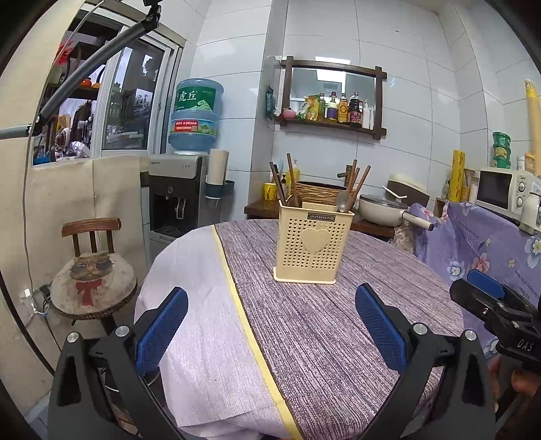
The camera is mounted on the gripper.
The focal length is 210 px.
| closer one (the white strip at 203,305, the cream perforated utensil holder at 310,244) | the white strip |
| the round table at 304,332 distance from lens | 27.3 cm |
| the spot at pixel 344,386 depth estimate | 17.9 cm |
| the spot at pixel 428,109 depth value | 100.8 cm |
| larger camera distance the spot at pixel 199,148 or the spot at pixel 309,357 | the spot at pixel 199,148 |
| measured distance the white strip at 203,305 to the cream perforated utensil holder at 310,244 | 21.8 cm |
